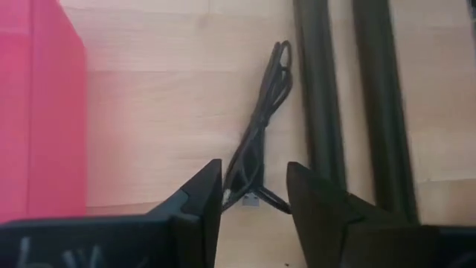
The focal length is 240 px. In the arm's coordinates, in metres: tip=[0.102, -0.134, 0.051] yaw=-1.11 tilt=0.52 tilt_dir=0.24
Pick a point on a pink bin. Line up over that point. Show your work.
Pink bin: pixel (42, 48)
Going straight down, the gripper lands at: (243, 172)
Error right in the image ≈ -0.099 m
Error up in the image ≈ 0.055 m
Image right, in the arm's axes = (cos(yaw), sin(yaw)) = (cos(-1.11), sin(-1.11)) = (0.445, -0.896)
Image up, in the arm's axes = (-sin(yaw), cos(yaw)) = (0.896, 0.445)
Move = error right × image right + error up × image up = -0.099 × (0.445, -0.896) + 0.055 × (0.896, 0.445) = (0.005, 0.113) m
New position = tip + move = (0.102, -0.134) + (0.005, 0.113) = (0.107, -0.021) m
Distance to move = √(0.005² + 0.113²) = 0.113 m
Lined up before the move (within 0.02 m)? 0.113 ≥ 0.02, so no
